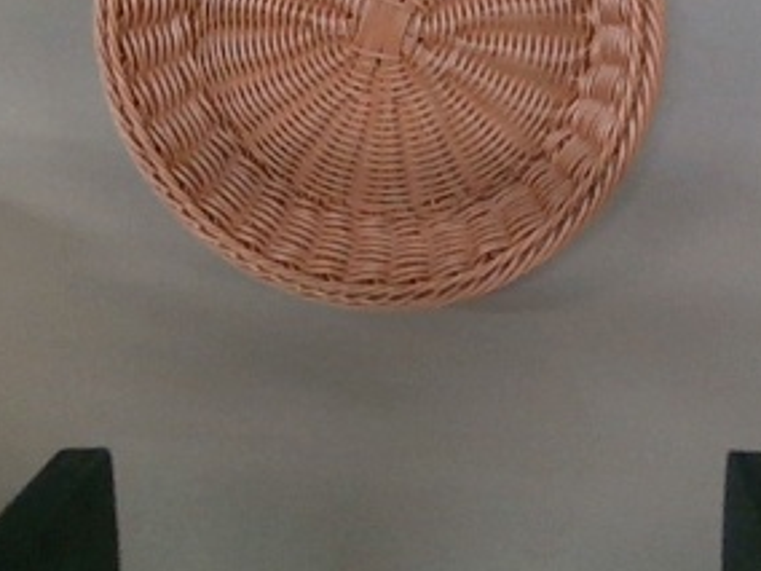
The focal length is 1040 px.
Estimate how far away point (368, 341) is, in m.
0.618
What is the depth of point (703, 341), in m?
0.604
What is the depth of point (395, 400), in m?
0.624
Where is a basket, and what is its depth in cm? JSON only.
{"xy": [381, 12], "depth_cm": 56.8}
